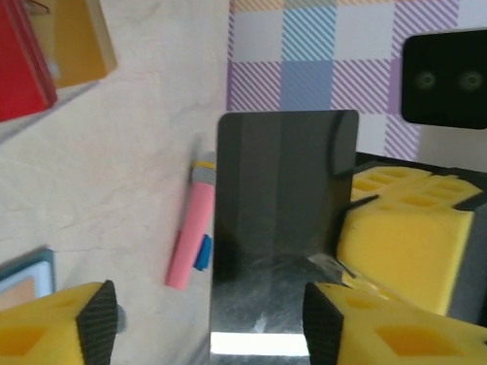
How much approach distance remains between the fingertips and the thin black rectangular plastic card at (285, 196) in cm? Use a full sentence.

In the gripper's forward direction, the gap from the tips to the thin black rectangular plastic card at (285, 196) measures 2.0 centimeters.

Figure out whether the thin black rectangular plastic card at (285, 196) lies left or right of the hand. Use a full sentence.

Aligning the TCP with the thin black rectangular plastic card at (285, 196) requires a shift to the right.

Up-down offset from the TCP line to the thin black rectangular plastic card at (285, 196), per the wrist camera in cm? Use a full sentence.

Aligning the fingers with the thin black rectangular plastic card at (285, 196), as seen in the wrist camera, takes a vertical move of 1.8 centimeters up.

